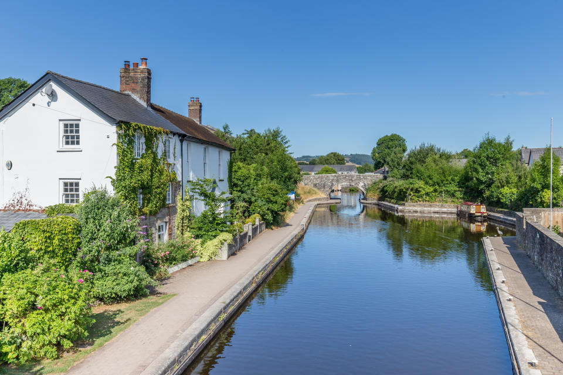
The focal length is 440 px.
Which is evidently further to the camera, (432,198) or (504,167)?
(432,198)

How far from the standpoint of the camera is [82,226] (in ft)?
45.4

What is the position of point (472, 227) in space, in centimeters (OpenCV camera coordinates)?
(1835, 386, 4191)

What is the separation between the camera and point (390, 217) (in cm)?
5428

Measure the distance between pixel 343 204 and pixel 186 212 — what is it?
5875 cm

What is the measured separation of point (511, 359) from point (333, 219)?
39.2 m

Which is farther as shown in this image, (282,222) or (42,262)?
(282,222)

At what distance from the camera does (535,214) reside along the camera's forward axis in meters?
28.0

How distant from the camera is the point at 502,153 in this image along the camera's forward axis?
179 feet

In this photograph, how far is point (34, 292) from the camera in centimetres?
951

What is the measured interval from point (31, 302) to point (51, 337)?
90 cm

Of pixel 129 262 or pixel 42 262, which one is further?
pixel 129 262

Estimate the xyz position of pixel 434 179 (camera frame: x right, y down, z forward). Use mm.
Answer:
(22621, -1168, 64312)

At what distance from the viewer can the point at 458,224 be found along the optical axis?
44.8 meters

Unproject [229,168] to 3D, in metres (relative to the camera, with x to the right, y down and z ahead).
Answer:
(-3.95, -1.44, 32.84)

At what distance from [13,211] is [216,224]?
9.18 meters

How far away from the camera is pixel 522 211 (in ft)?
145

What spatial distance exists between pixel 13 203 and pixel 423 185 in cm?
5613

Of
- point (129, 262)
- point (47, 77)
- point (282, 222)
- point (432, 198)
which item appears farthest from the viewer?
point (432, 198)

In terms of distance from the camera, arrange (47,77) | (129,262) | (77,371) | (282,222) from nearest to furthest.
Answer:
(77,371) → (129,262) → (47,77) → (282,222)

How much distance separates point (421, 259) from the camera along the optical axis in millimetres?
26094

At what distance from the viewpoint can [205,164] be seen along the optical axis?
90.9 feet

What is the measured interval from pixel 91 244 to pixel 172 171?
8.80 m
